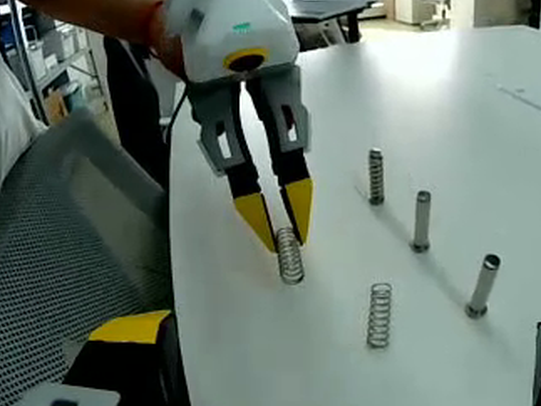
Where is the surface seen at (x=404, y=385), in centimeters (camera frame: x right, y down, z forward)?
(8.0, 12.3, 20.0)

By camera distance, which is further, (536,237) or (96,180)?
(96,180)

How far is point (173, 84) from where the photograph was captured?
120.6cm

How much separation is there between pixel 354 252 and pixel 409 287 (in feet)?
0.198

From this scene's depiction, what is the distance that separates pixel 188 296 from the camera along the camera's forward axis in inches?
11.78

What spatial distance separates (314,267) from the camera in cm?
29.9

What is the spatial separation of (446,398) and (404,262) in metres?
0.125

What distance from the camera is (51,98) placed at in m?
2.036

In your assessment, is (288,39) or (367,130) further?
(367,130)

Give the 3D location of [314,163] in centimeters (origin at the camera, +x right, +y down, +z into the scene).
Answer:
(5.3, -4.7, 42.7)

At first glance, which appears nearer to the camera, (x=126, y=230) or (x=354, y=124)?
(x=126, y=230)

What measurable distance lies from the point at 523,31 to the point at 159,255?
3.934 feet

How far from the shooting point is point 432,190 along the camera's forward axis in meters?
0.345

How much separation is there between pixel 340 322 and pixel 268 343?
0.055m

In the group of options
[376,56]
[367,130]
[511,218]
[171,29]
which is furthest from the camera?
[376,56]

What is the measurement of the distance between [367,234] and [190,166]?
0.263 metres

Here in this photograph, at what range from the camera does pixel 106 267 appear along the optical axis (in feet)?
0.983

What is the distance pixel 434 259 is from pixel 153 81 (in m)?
1.040

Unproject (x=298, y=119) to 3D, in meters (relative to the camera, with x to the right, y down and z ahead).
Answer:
(0.020, -0.060, 0.253)

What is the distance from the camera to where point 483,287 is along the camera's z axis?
0.205 metres

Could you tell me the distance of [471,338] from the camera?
0.691 ft

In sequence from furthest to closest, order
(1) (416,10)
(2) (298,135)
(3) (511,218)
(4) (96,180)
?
1. (1) (416,10)
2. (4) (96,180)
3. (3) (511,218)
4. (2) (298,135)

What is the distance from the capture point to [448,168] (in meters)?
0.367
